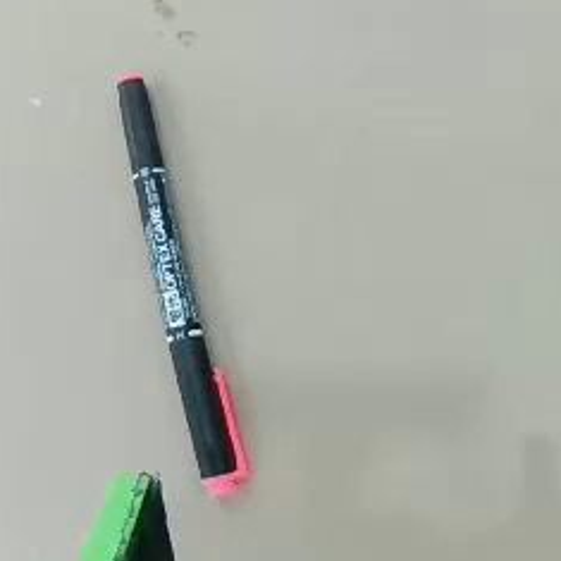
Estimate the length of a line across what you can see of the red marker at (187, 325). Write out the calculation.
Actual size ≈ 13.2 cm
Edge pixels: (125, 77), (229, 492)
Size in pixels = √((229 − 125)² + (492 − 77)²) = 428 px
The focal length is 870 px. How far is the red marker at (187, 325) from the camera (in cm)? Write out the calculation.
Depth = focal length × actual size ÷ size in pixels = 870 × 13.2 ÷ 428 = 26.8 cm
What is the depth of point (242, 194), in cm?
26.3
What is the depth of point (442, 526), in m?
0.243
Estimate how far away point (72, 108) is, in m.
0.276
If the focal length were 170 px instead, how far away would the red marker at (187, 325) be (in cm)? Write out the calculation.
Depth = focal length × actual size ÷ size in pixels = 170 × 13.2 ÷ 428 = 5.2 cm
